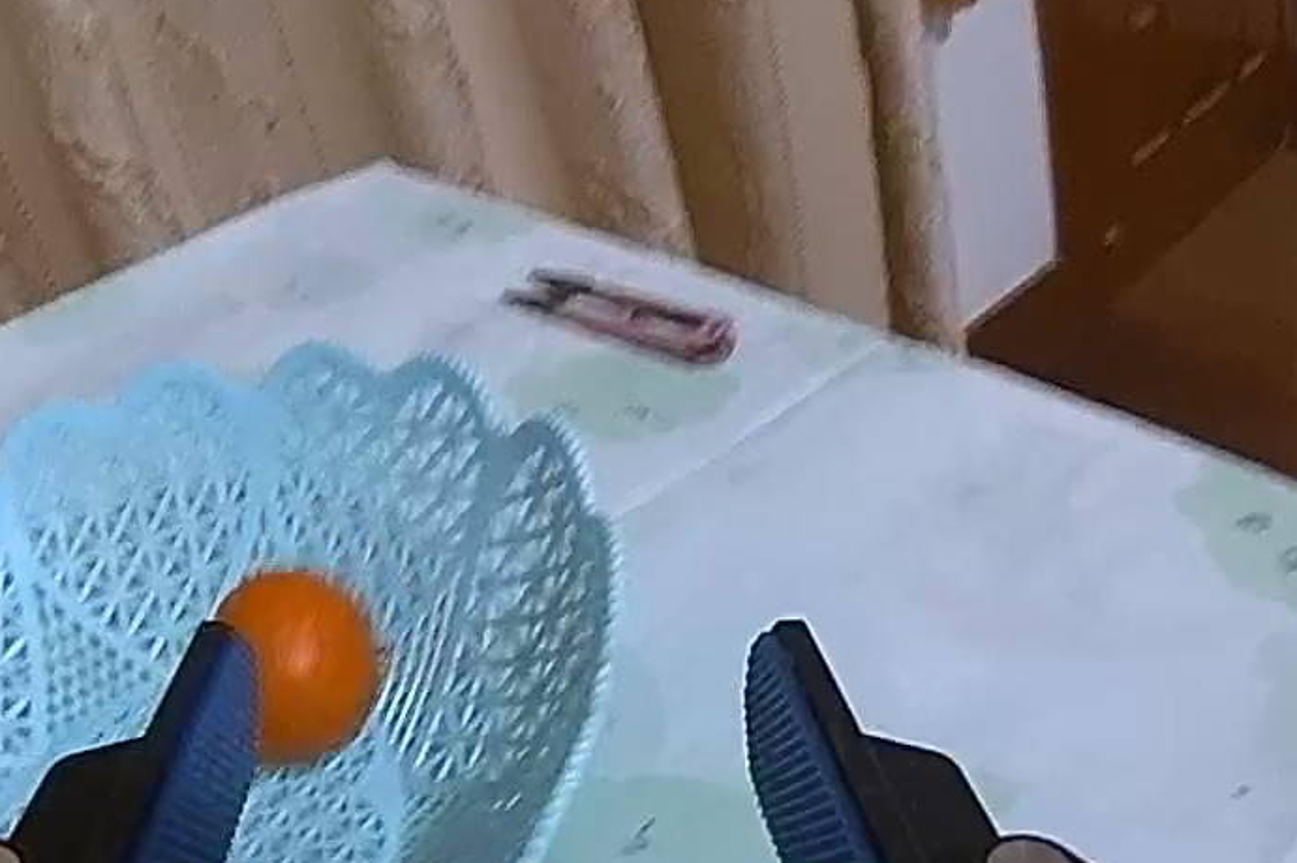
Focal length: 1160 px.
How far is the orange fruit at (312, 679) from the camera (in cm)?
23.0
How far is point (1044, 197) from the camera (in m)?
1.398
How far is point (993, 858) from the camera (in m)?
0.076
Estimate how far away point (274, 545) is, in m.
0.277
